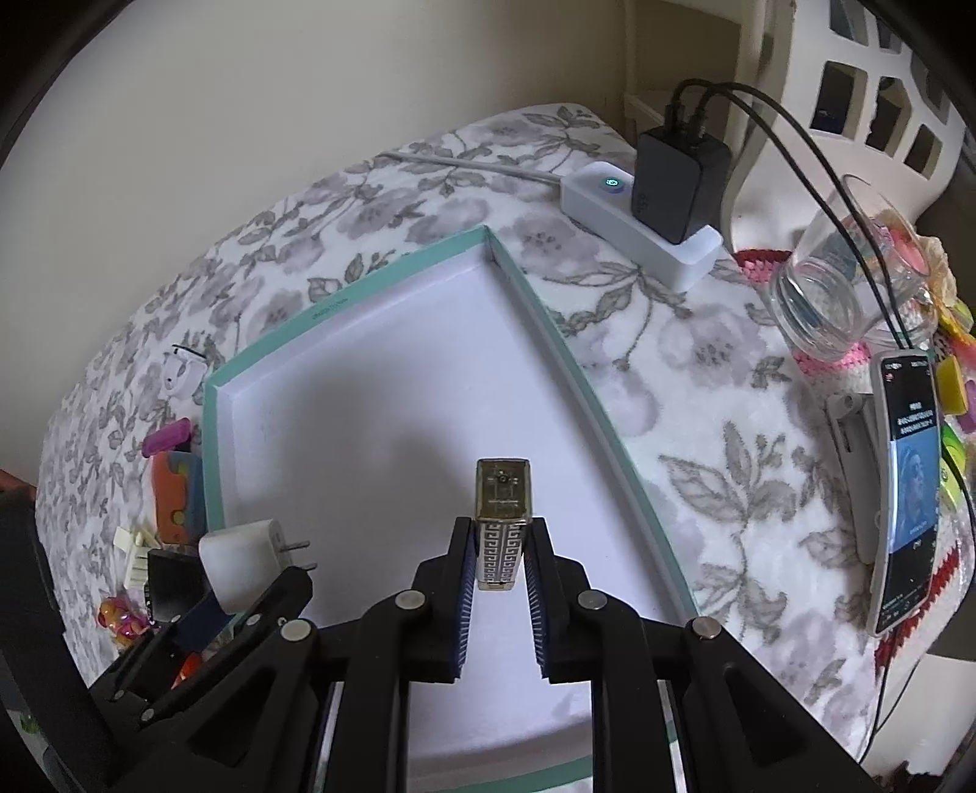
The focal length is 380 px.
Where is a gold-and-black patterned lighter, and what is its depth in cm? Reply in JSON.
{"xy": [503, 505], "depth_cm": 11.0}
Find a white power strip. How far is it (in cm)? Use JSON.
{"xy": [595, 199], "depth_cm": 20.9}
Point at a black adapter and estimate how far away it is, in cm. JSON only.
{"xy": [679, 172], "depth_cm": 14.0}
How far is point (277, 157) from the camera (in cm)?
29.4
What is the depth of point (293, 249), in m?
0.29
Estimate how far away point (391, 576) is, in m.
0.18
